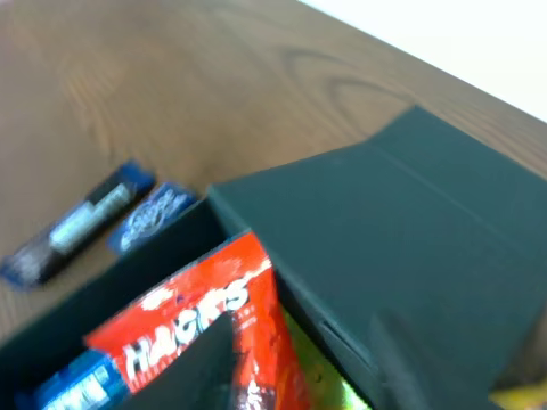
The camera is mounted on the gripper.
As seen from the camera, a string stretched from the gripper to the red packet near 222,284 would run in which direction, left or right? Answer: Left
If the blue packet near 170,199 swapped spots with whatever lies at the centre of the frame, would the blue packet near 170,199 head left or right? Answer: Right
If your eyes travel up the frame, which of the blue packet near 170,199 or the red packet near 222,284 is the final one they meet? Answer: The blue packet
